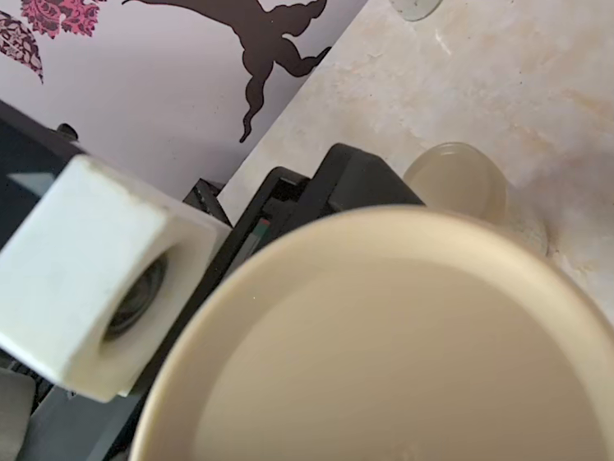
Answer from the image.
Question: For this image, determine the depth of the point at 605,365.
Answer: 7.7cm

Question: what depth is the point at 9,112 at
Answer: 11.5cm

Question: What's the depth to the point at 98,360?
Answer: 10.6cm

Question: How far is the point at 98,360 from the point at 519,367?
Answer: 7.2cm

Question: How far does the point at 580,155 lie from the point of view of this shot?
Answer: 43.7cm

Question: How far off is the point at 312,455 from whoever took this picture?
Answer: 8.9cm

